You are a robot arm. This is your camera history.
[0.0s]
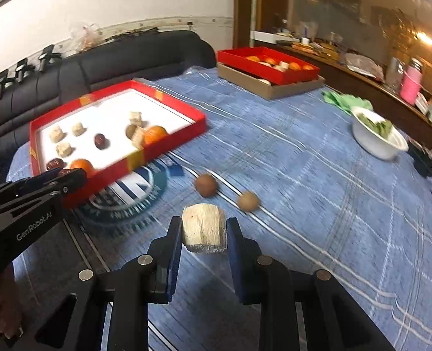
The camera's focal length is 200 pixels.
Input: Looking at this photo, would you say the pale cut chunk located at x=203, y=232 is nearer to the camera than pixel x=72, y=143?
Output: yes
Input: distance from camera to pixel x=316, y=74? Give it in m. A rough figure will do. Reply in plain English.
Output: The distance between the lens and pixel x=316, y=74 is 0.50 m.
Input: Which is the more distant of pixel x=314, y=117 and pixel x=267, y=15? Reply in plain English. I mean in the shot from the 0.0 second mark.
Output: Of pixel x=314, y=117 and pixel x=267, y=15, the one farther from the camera is pixel x=267, y=15.
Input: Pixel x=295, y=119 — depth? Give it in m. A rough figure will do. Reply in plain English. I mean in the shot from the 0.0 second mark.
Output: Looking through the camera, pixel x=295, y=119 is about 0.36 m away.
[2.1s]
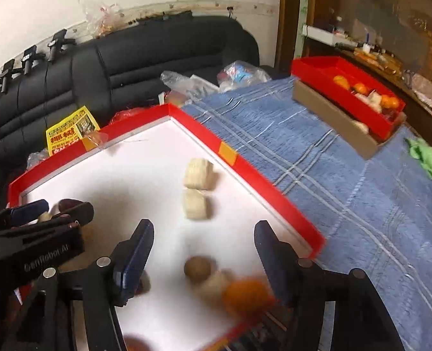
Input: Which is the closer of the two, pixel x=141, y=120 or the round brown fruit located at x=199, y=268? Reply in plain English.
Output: Weighing pixel x=141, y=120 against the round brown fruit located at x=199, y=268 for camera distance, the nearer is the round brown fruit located at x=199, y=268.
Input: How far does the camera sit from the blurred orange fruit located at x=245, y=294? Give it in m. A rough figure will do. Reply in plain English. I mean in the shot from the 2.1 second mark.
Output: The distance between the lens and the blurred orange fruit located at x=245, y=294 is 0.12 m.
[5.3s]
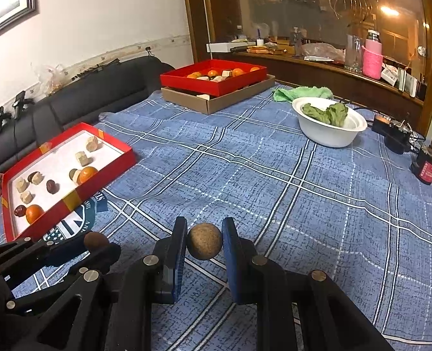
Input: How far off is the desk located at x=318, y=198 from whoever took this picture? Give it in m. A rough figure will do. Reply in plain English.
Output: In this image, the depth of the desk located at x=318, y=198 is roughly 0.22 m.
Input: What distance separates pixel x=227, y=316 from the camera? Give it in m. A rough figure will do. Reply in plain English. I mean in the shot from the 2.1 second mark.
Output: The z-distance from the camera to pixel x=227, y=316 is 0.13 m.
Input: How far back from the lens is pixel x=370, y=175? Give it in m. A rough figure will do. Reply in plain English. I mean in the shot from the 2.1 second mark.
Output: Measured from the camera, pixel x=370, y=175 is 0.23 m away.
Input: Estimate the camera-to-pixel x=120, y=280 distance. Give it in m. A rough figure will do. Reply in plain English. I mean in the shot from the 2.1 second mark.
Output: Pixel x=120, y=280 lies at roughly 0.06 m from the camera.
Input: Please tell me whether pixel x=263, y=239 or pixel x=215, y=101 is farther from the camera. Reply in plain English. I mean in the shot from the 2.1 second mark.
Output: Between pixel x=263, y=239 and pixel x=215, y=101, the greater distance from the camera belongs to pixel x=215, y=101.
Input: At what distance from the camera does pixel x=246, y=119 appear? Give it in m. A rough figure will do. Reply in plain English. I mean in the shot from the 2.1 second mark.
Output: From where the picture was taken, pixel x=246, y=119 is about 0.29 m away.
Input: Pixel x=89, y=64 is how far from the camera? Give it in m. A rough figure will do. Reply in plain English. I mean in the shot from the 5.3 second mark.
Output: Measured from the camera, pixel x=89, y=64 is 1.03 m away.
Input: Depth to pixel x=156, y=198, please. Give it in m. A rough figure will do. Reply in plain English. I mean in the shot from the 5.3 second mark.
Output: From the lens, pixel x=156, y=198 is about 0.24 m away.
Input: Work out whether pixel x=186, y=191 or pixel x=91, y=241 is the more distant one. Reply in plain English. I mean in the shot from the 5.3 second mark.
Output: Out of pixel x=186, y=191 and pixel x=91, y=241, the one further from the camera is pixel x=186, y=191.
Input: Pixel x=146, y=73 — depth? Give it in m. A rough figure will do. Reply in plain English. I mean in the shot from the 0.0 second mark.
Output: From the lens, pixel x=146, y=73 is about 1.06 m away.
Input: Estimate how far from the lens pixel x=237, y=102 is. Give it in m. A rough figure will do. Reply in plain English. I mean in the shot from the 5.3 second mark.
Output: In camera coordinates, pixel x=237, y=102 has a depth of 0.48 m.
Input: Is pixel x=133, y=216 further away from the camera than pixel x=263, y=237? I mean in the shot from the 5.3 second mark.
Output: yes
